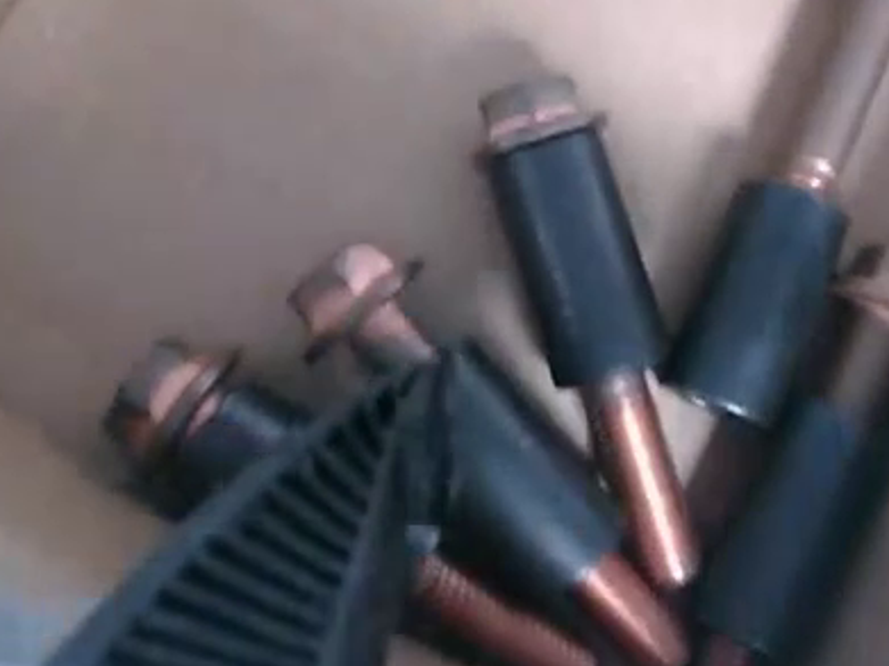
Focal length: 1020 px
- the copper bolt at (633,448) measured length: 0.031 m
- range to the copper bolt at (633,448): 0.148 m
